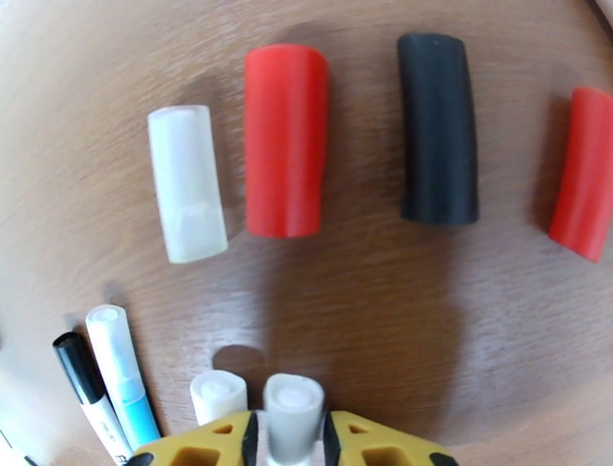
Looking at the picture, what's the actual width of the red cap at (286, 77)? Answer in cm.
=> 1.7 centimetres
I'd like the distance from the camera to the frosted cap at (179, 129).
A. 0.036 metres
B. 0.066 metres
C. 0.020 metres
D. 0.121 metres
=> B. 0.066 metres
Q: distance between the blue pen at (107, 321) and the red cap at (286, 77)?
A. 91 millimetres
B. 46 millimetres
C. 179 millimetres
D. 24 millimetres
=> A. 91 millimetres
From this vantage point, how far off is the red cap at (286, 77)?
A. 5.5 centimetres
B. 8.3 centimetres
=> A. 5.5 centimetres
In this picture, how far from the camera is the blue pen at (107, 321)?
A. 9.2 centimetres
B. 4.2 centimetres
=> A. 9.2 centimetres
